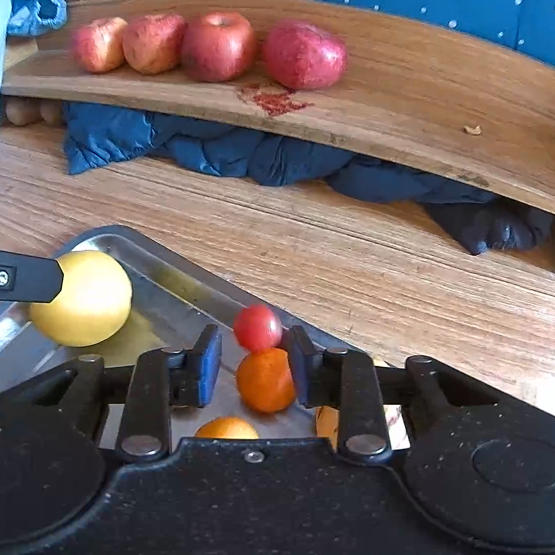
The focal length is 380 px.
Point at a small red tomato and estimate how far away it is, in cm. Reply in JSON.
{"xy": [258, 327], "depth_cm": 18.4}
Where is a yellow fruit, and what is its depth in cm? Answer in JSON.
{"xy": [86, 299], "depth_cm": 19.0}
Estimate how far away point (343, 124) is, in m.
0.266
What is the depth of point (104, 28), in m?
0.314
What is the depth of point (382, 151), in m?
0.253
